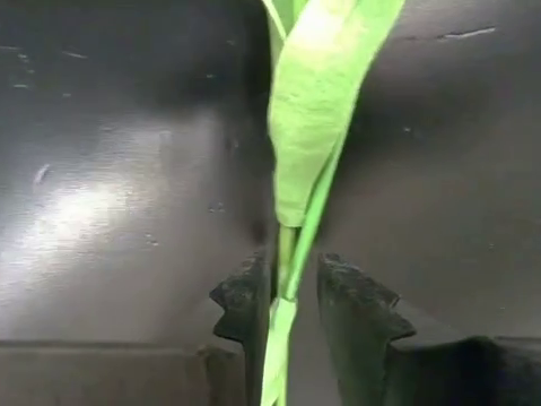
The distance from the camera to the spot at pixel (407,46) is 8.9 centimeters.
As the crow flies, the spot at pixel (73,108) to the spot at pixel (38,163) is 2.2 centimeters.
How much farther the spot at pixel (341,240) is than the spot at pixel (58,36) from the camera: 3.3 centimeters.
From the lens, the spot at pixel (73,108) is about 9.6 centimeters away.
